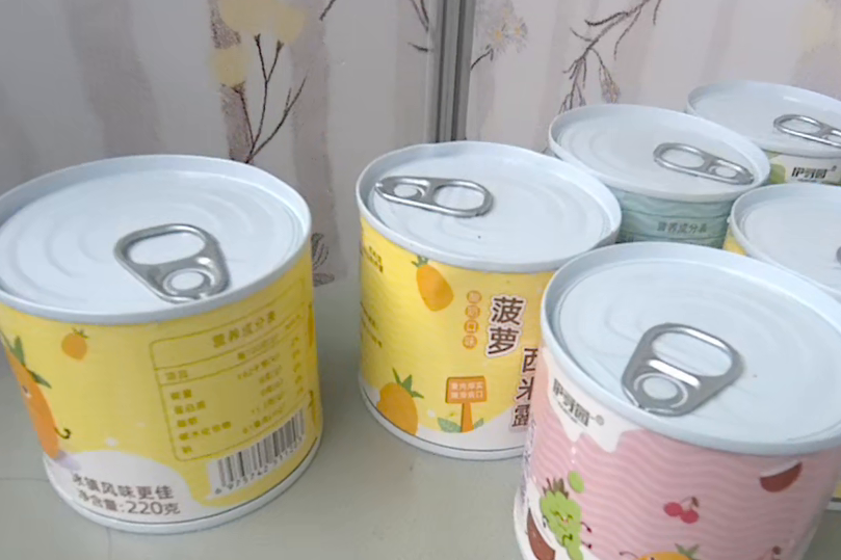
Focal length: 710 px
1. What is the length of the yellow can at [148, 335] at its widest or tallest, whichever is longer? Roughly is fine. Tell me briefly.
Estimated 0.10 m.
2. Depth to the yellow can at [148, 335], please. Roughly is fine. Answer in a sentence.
It's 0.15 m away.
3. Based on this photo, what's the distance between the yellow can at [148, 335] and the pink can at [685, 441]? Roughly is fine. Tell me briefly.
Close to 0.11 m.
